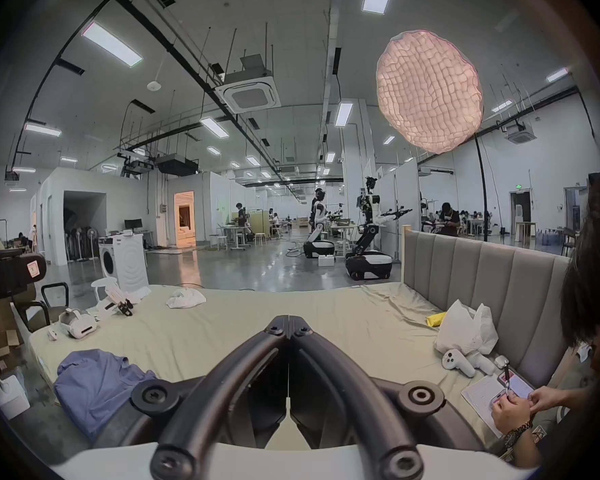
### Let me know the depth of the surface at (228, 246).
6.24 m.

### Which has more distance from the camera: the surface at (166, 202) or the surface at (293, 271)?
The surface at (166, 202).

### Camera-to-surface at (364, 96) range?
5.15 m.

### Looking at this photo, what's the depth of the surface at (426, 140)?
1.02 m.

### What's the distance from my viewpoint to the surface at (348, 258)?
2.81 m.

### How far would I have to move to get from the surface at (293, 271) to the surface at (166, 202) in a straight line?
6.52 m.

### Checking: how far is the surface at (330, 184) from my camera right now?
7.57 m.

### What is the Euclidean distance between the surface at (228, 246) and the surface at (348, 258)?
4.65 m.

